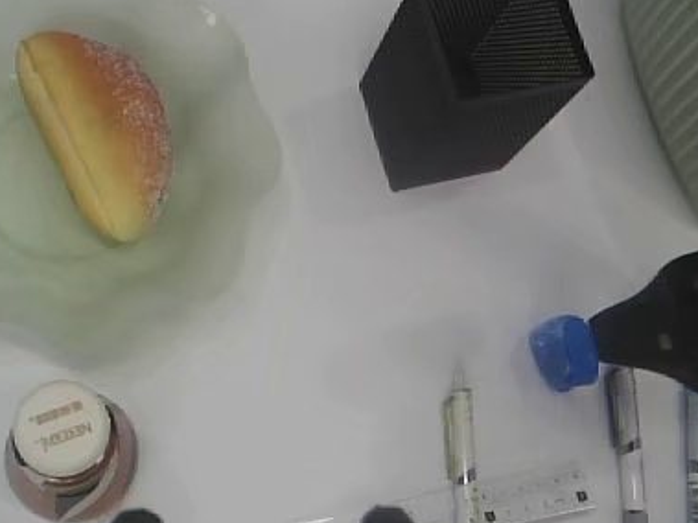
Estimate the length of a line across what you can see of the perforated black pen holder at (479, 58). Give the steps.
Actual size ~ 12.4 cm
Opposite edges: (364, 98), (577, 31)
Apparent size = sqrt((577 - 364)**2 + (98 - 31)**2) = 223 px
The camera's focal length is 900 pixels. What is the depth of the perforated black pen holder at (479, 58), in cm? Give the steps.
Depth = focal length * actual size / apparent size = 900 * 12.4 / 223 = 50.0 cm
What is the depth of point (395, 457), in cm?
49.0
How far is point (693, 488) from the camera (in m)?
0.506
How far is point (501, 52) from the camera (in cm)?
51.0
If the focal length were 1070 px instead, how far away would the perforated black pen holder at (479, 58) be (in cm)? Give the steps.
Depth = focal length * actual size / apparent size = 1070 * 12.4 / 223 = 59.5 cm
